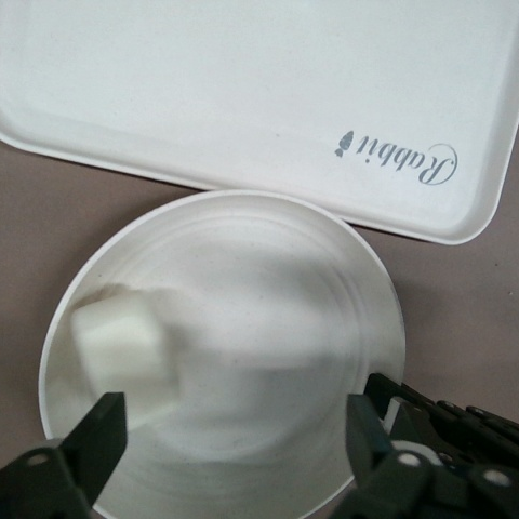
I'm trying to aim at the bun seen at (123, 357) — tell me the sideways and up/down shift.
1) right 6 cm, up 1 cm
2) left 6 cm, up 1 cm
2) left 6 cm, up 1 cm
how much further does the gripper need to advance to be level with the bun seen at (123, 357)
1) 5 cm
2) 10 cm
1) 5 cm
